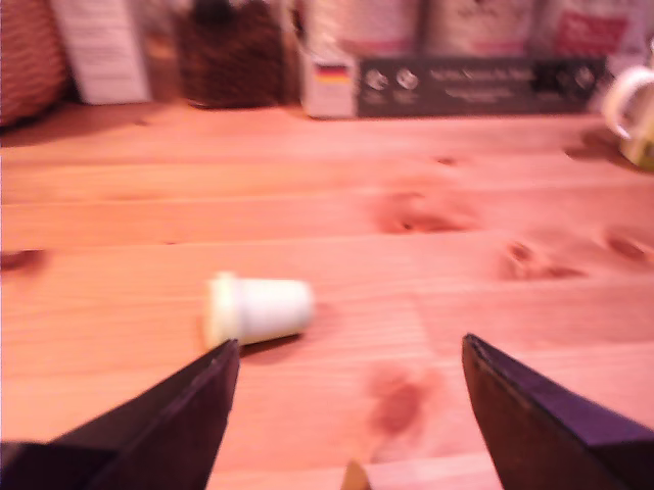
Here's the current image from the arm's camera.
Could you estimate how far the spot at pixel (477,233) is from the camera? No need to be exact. around 11 inches
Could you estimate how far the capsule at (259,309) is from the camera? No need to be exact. around 8 inches
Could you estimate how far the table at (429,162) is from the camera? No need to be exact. around 14 inches
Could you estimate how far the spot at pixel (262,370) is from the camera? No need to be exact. around 8 inches
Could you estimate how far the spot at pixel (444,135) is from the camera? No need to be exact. around 16 inches
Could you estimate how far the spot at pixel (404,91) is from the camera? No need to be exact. around 16 inches
